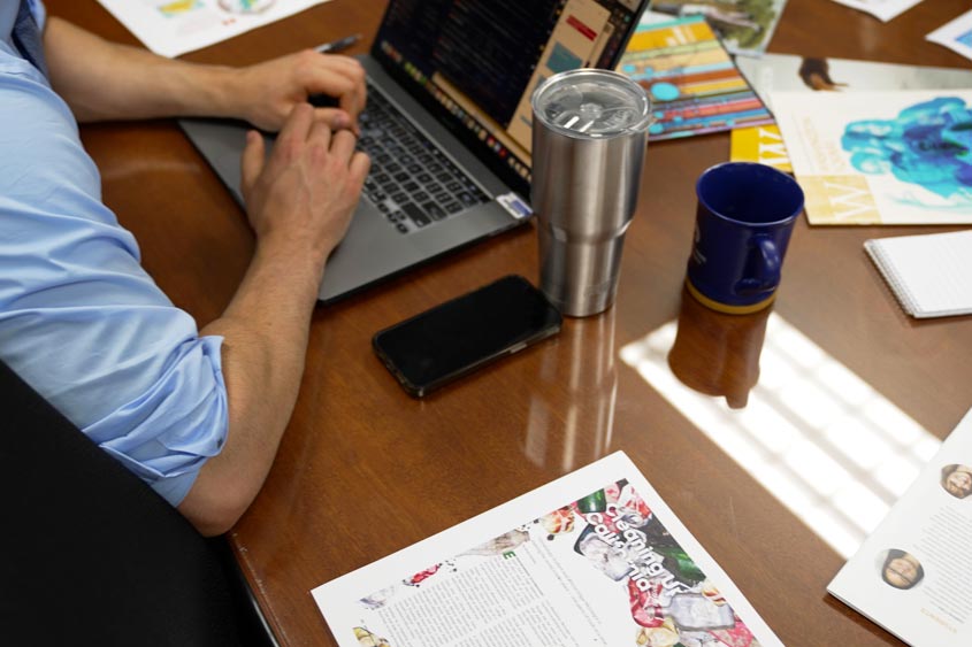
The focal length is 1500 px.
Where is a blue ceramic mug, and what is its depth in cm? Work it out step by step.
Position in the image: (741, 235)
Edges: (725, 312), (757, 164)
Span in the image = √((757 - 725)² + (312 - 164)²) = 151 px
True span ≈ 12.9 cm
Distance = focal length × true span / span in the image = 1500 × 12.9 / 151 = 128.1 cm
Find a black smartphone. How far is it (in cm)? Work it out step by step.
Position in the image: (466, 334)
Edges: (385, 364), (549, 302)
Span in the image = √((549 - 385)² + (364 - 302)²) = 175 px
True span ≈ 14.9 cm
Distance = focal length × true span / span in the image = 1500 × 14.9 / 175 = 127.7 cm
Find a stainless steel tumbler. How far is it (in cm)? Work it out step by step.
Position in the image: (586, 182)
Edges: (576, 315), (595, 69)
Span in the image = √((595 - 576)² + (315 - 69)²) = 247 px
True span ≈ 20.1 cm
Distance = focal length × true span / span in the image = 1500 × 20.1 / 247 = 122.1 cm
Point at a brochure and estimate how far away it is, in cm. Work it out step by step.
Position in the image: (689, 79)
Edges: (634, 33), (748, 125)
Span in the image = √((748 - 634)² + (125 - 33)²) = 146 px
True span ≈ 15.0 cm
Distance = focal length × true span / span in the image = 1500 × 15.0 / 146 = 154.1 cm
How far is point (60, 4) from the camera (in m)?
1.756
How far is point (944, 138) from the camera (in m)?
1.448
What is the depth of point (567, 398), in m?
1.244
